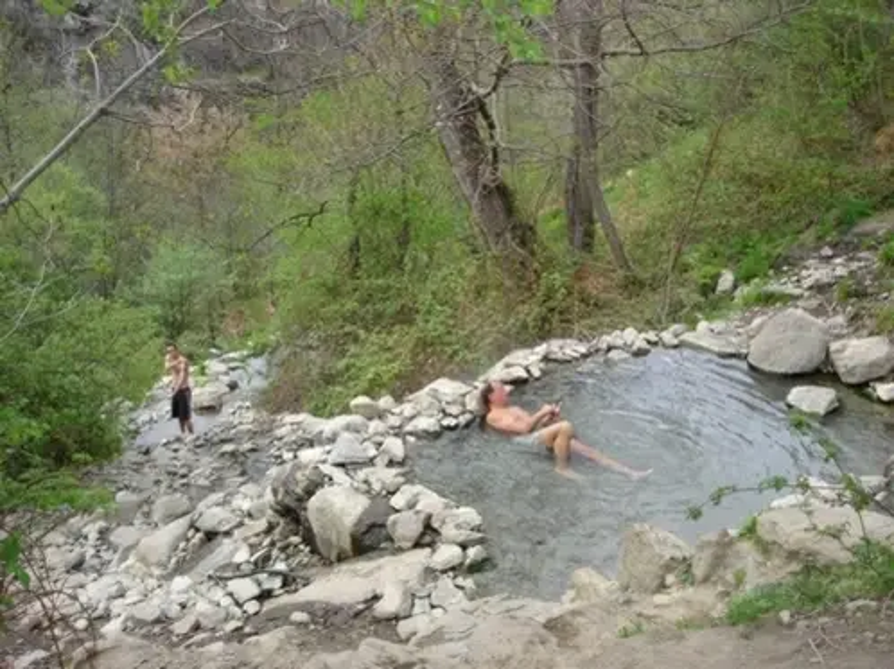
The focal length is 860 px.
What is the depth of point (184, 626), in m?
5.99
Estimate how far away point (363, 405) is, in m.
9.65
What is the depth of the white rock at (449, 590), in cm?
582.6
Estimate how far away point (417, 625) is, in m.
5.45
